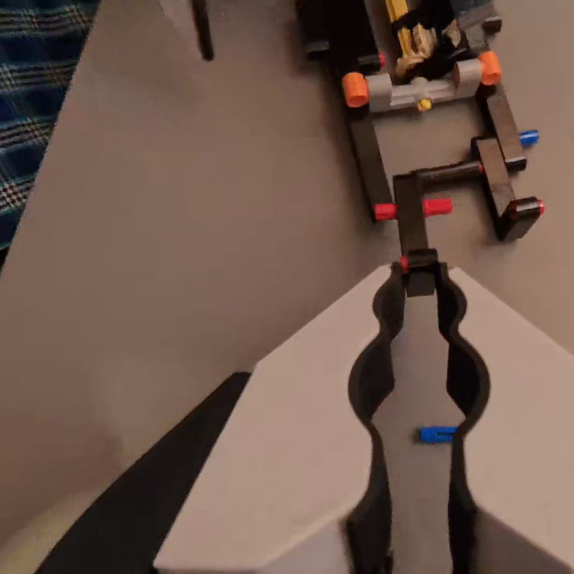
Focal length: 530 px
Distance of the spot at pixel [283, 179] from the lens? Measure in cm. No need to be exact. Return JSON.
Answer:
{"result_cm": 20}
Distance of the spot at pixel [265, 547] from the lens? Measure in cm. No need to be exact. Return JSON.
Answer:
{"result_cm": 7}
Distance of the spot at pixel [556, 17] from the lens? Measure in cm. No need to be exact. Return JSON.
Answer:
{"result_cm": 19}
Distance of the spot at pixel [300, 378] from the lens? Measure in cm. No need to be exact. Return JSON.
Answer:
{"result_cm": 9}
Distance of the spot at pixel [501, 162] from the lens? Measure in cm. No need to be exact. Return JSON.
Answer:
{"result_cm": 17}
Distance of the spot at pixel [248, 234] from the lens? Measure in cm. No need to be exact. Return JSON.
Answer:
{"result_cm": 20}
